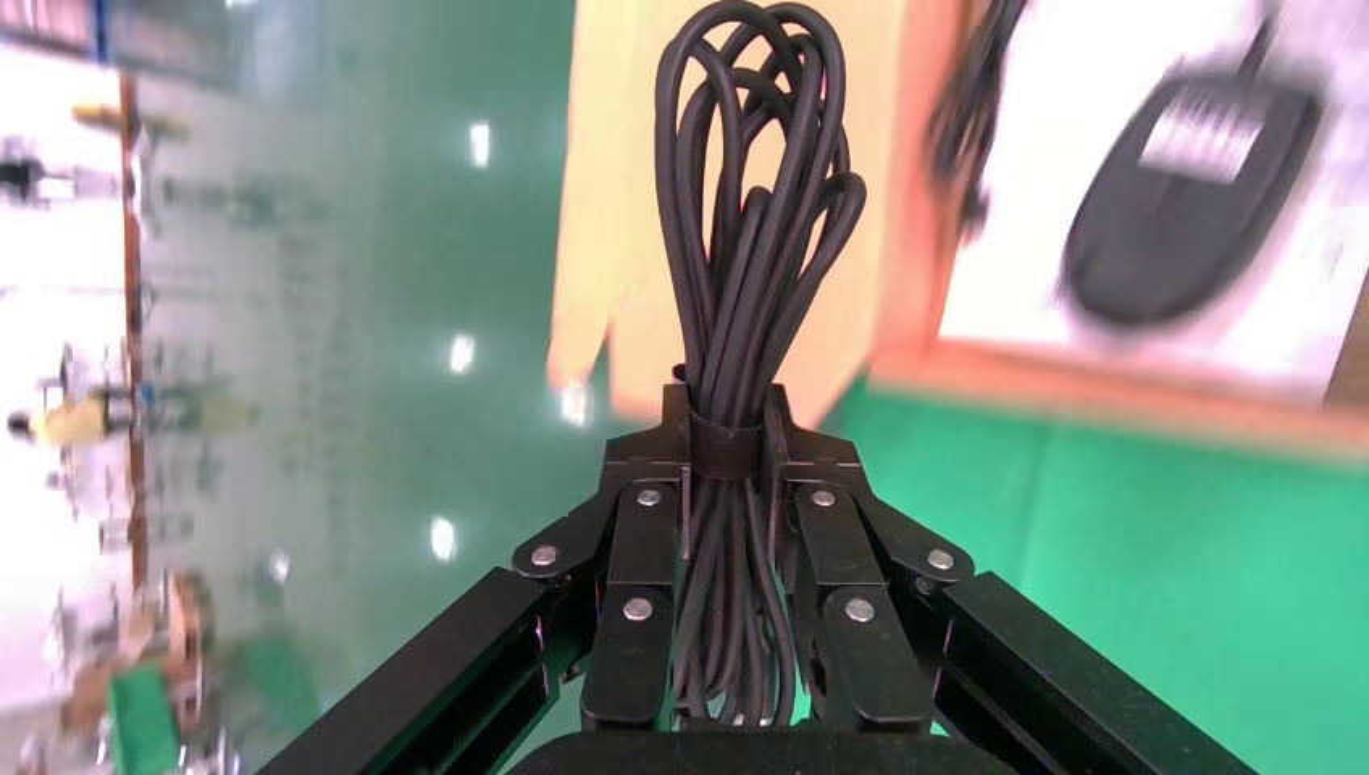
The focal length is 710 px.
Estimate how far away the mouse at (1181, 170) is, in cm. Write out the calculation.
Real span: about 6.4 cm
Opposite edges: (1121, 135), (1273, 224)
Span in pixels = sqrt((1273 - 1121)^2 + (224 - 135)^2) = 176 px
Distance = focal length * real span / span in pixels = 710 * 6.4 / 176 = 25.8 cm
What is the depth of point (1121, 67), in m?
0.281
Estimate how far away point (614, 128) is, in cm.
45.6
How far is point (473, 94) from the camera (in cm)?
63.5
